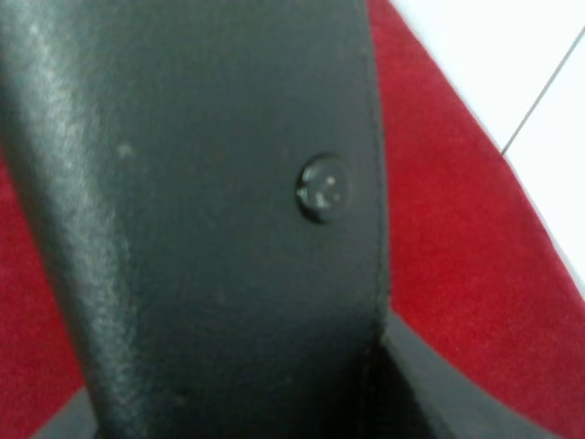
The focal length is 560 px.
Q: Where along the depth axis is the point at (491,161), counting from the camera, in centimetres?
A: It's about 40.9 centimetres away.
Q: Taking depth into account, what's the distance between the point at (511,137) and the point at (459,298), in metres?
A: I get 0.137 metres.
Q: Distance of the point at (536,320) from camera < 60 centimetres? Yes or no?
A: Yes
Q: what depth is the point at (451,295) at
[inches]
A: 14.0 inches, roughly.
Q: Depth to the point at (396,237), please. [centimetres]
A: It's about 37.4 centimetres away.
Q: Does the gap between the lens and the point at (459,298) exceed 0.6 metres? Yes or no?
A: No
